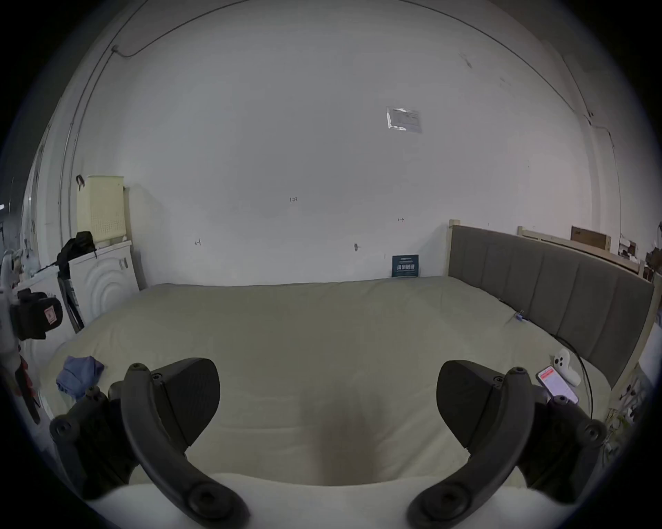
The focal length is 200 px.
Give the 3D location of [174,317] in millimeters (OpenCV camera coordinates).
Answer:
(-669, 226, 645)

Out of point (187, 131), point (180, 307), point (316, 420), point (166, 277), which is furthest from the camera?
point (166, 277)

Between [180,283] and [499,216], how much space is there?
236.9 centimetres

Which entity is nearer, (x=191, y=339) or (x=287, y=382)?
(x=287, y=382)

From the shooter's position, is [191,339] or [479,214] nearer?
[191,339]

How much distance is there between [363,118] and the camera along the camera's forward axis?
91.2 centimetres

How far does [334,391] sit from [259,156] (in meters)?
1.121

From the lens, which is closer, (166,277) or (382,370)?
(382,370)

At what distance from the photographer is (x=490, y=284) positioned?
0.680 m

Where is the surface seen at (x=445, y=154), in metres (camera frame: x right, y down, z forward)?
(0.726, -0.704, 0.979)

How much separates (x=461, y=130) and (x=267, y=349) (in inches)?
64.36

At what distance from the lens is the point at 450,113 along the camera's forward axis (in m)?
0.897

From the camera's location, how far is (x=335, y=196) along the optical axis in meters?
1.025

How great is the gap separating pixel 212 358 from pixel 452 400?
0.587 meters

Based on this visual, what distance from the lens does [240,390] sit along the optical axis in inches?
14.05

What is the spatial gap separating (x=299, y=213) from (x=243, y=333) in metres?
0.693

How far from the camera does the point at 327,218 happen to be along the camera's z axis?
1053 mm

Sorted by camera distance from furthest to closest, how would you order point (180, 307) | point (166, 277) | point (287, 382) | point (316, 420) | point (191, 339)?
1. point (166, 277)
2. point (180, 307)
3. point (191, 339)
4. point (287, 382)
5. point (316, 420)

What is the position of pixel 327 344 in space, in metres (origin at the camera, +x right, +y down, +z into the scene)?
(-0.011, 0.231, 0.538)

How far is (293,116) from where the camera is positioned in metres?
0.886

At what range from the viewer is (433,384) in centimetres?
35.2

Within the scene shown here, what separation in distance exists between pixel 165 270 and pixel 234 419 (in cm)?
128.6

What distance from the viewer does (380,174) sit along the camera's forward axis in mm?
1006
